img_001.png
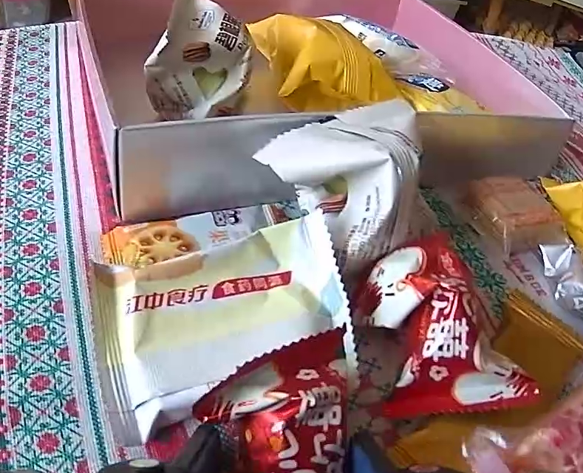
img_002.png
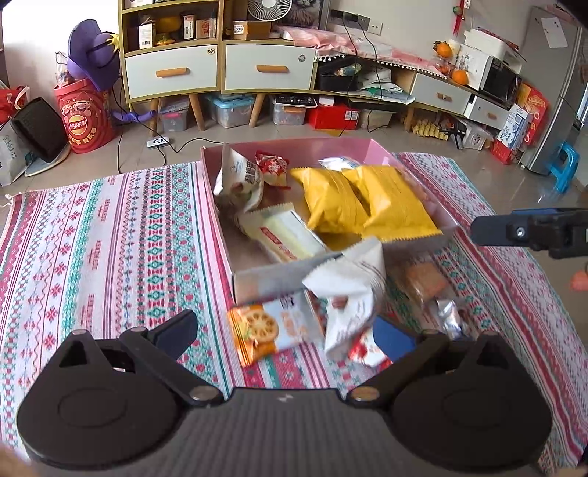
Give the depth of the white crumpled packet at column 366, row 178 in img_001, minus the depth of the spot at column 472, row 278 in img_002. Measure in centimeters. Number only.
-8.2
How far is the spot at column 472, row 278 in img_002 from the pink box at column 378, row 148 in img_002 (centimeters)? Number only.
22.6
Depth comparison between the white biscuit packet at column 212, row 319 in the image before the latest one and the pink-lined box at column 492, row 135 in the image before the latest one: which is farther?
pink-lined box
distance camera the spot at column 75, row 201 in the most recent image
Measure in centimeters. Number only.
28.6
